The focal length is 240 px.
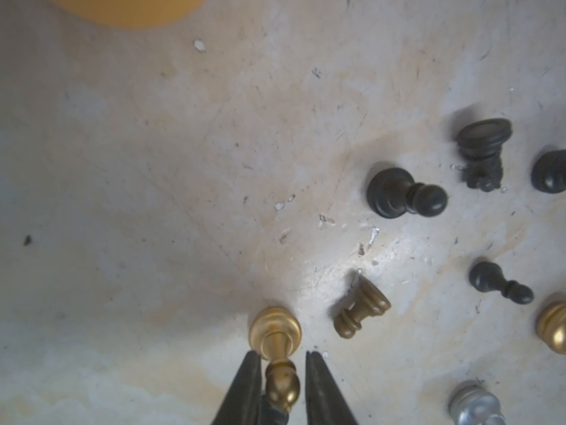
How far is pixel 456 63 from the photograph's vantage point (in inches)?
4.10

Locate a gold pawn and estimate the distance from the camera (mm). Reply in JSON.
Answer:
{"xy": [274, 331], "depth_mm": 106}

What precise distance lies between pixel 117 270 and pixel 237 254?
50 mm

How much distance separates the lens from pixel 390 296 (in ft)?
0.400

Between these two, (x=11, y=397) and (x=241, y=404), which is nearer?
(x=241, y=404)

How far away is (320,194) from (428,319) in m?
0.089

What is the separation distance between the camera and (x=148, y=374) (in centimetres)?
10.8

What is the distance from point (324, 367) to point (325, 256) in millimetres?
43

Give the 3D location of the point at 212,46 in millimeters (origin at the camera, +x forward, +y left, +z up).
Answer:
(87, 26, 56)

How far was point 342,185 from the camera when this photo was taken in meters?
0.106

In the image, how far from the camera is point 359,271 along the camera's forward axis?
0.116 metres

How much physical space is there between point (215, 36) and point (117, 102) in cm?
4.2

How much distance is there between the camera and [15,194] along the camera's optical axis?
85mm

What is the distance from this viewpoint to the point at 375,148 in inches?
4.15

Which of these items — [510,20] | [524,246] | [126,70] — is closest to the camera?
[126,70]

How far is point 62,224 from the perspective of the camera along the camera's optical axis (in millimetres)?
90

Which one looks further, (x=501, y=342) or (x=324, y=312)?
(x=501, y=342)

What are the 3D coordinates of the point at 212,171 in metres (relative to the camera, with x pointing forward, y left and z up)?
(0.095, 0.029, 0.015)
